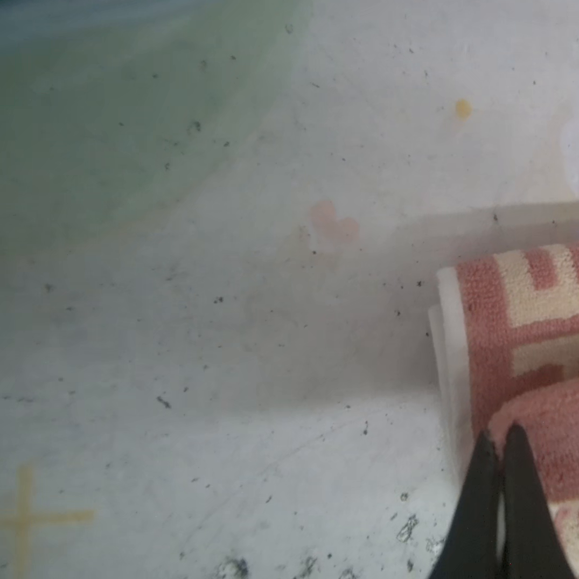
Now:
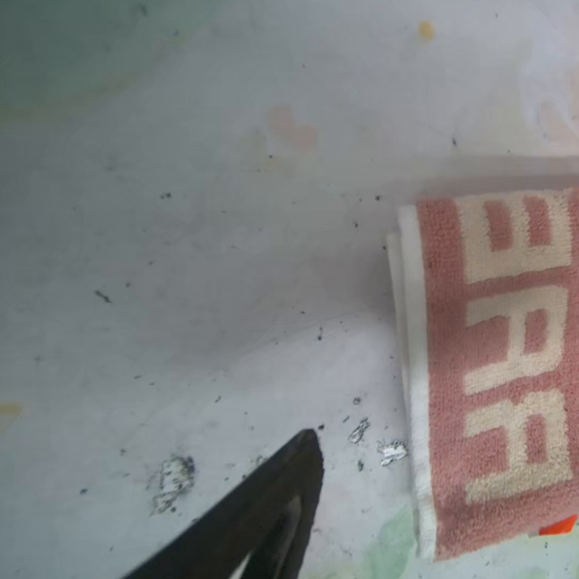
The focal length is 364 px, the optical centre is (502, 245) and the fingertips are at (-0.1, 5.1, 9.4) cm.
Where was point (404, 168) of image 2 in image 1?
[445, 250]
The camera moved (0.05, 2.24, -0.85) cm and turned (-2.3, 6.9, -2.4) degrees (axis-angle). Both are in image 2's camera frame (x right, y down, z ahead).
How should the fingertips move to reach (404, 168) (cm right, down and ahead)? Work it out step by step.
In image 1: (445, 250)
Lens distortion: small, but non-square pixels can throw off triangulation
Estimated depth ≈ 13.7 cm
Right of the camera ≈ -3.7 cm
Down from the camera ≈ -2.7 cm
From the fingertips = (right, down, depth) - fingertips = (-3.7, -2.7, 13.7) - (-0.1, 5.1, 9.4) = (-3.6, -7.8, 4.3) cm
Between the fingers? no
